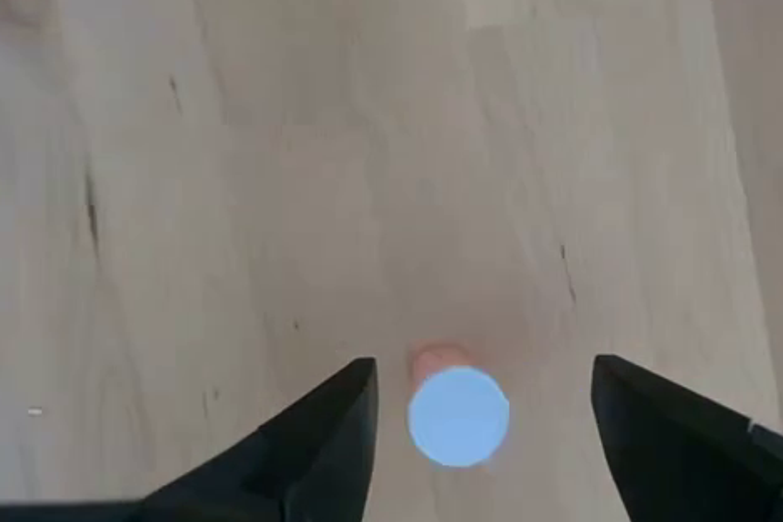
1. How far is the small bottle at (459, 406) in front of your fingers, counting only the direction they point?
The fingertips would come level with the small bottle at (459, 406) after a forward move of 0.026 metres.
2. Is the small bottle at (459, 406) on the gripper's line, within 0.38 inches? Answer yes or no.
no
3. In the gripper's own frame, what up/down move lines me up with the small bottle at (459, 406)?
The TCP, moving up or down in the gripper's own frame to center on the small bottle at (459, 406), needs to go 0.022 metres down.
